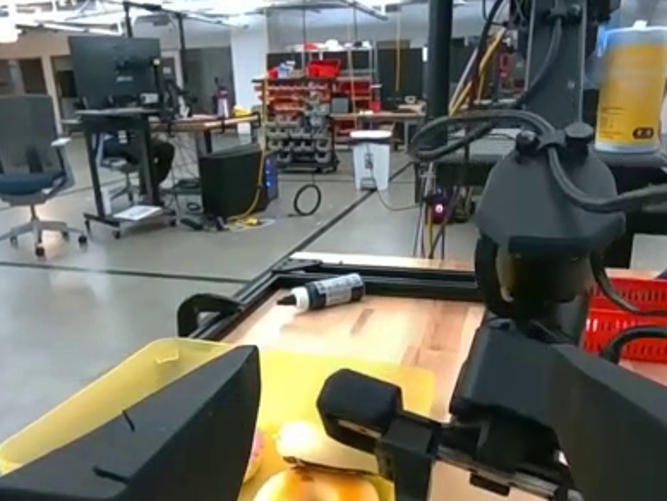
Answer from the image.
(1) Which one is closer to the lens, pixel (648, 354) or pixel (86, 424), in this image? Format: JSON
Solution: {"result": "pixel (86, 424)"}
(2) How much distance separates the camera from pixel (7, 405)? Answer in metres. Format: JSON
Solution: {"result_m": 2.16}
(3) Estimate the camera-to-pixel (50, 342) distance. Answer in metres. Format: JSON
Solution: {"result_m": 2.69}
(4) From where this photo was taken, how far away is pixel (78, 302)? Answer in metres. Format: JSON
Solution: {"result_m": 3.17}
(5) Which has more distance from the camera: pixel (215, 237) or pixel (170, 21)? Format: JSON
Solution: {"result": "pixel (170, 21)"}
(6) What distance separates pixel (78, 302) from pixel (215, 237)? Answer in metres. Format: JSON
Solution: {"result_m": 1.38}
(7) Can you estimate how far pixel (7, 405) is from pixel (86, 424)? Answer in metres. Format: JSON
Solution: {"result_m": 2.08}
